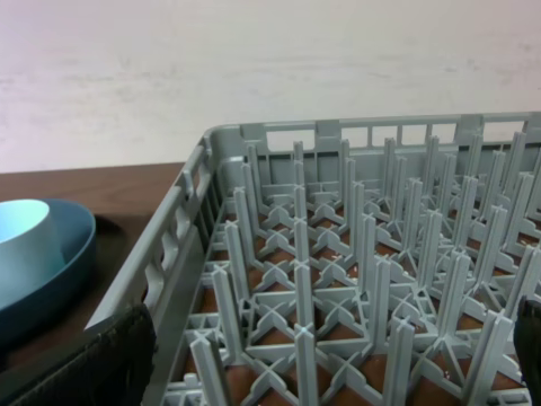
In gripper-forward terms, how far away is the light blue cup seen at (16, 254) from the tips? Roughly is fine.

160 mm

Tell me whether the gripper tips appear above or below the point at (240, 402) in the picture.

above

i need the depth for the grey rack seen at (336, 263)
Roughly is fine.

347 mm

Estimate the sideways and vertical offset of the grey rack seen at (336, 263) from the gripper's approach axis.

7 mm to the right, 126 mm down

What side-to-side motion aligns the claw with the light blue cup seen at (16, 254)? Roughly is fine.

237 mm to the left

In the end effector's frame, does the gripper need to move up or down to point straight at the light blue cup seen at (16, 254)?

down

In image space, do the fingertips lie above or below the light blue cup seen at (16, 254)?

below

